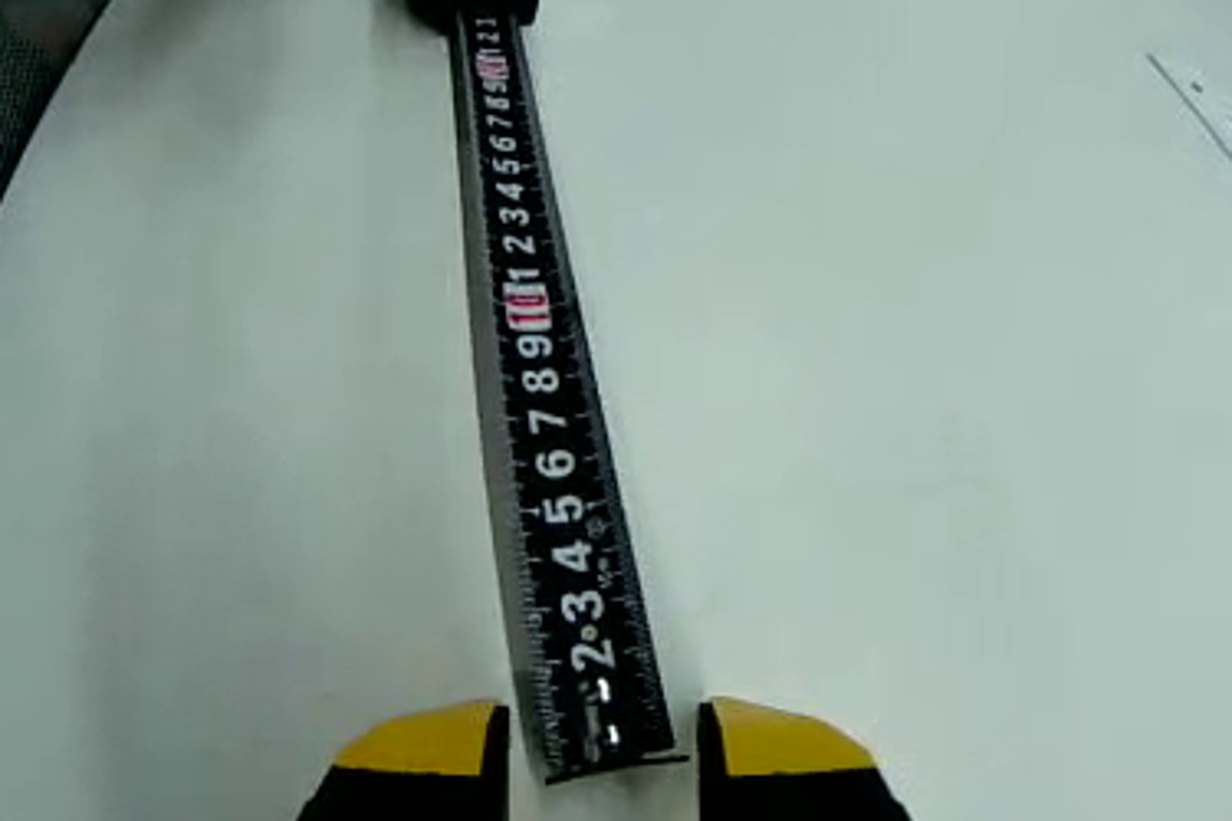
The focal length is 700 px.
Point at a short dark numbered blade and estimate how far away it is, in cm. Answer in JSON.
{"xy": [566, 553], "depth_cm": 13.1}
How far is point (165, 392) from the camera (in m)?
0.157
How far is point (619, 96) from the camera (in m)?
0.215
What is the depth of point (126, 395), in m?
0.156
